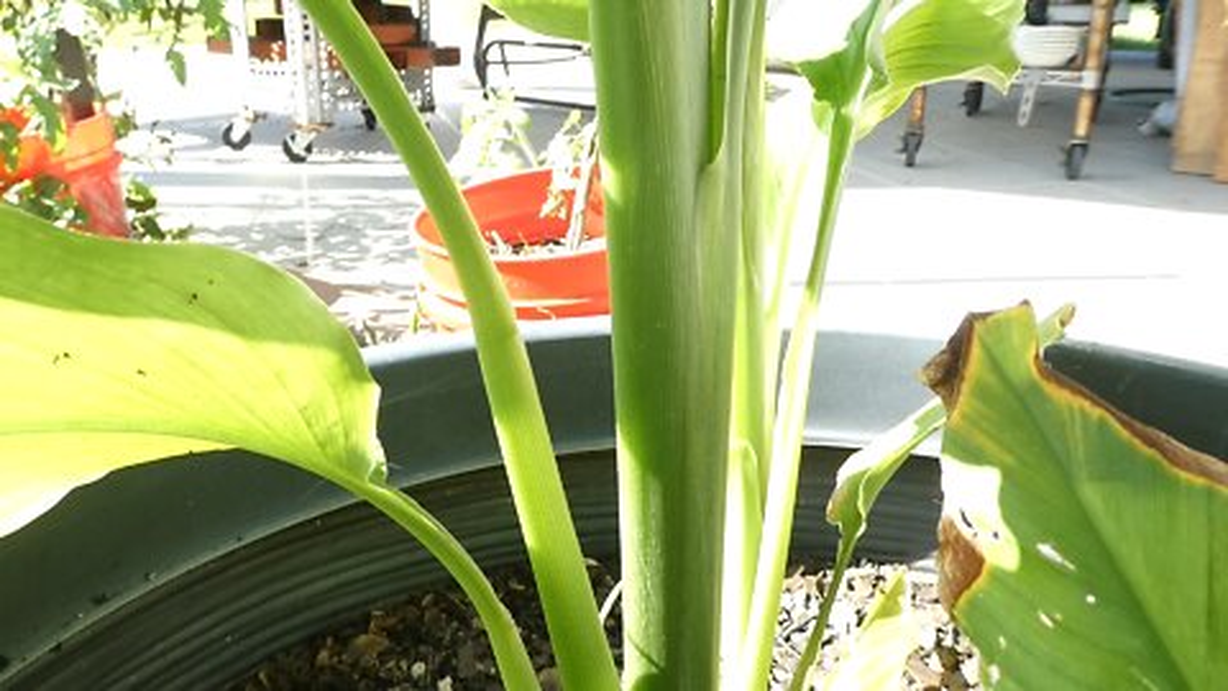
Of the terracotta pot located at column 518, row 272 and the green plant leaf located at column 878, row 469, the lower depth value goes to the green plant leaf.
Relative to the camera, the potted plant located at column 523, row 218 sits at a depth of 266 cm.
The scene depth at the point at column 991, row 37 is 138 cm.
